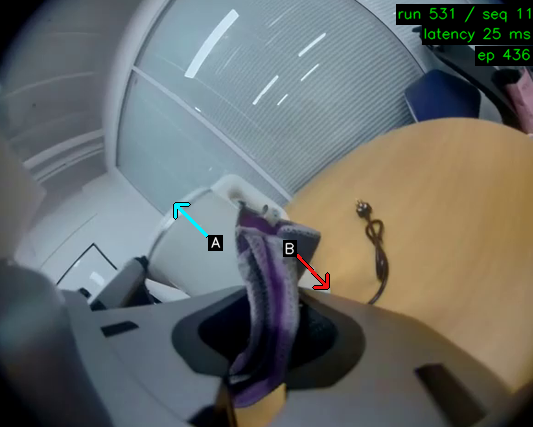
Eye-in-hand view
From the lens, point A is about 113.0cm away.
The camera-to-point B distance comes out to 21.7cm.
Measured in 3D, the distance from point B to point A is 132.0cm.
